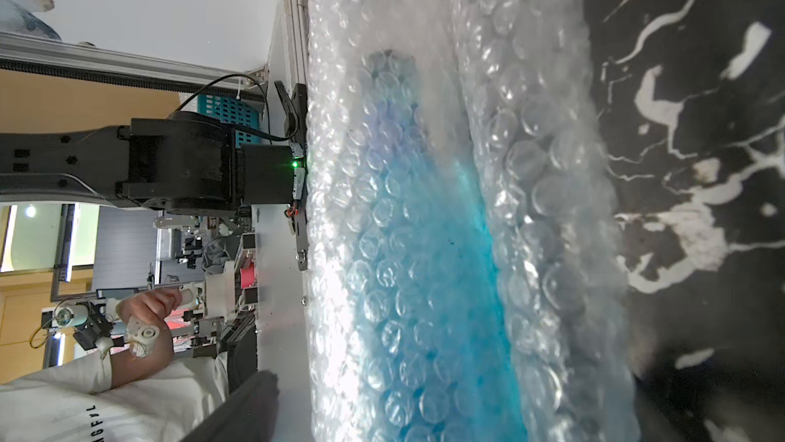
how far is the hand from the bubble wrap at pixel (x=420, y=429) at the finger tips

~1.8 cm

